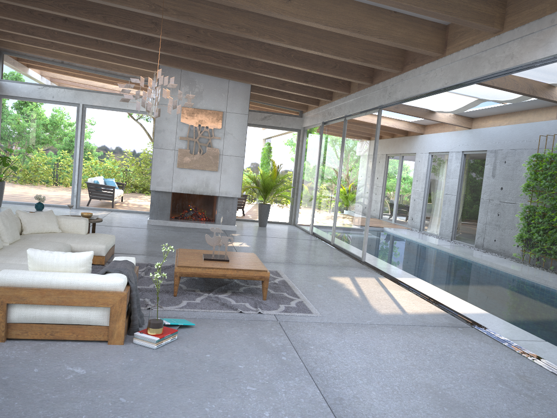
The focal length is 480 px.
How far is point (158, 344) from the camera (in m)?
3.910
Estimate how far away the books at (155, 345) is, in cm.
391.2
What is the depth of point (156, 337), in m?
3.917
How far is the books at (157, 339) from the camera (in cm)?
392.0
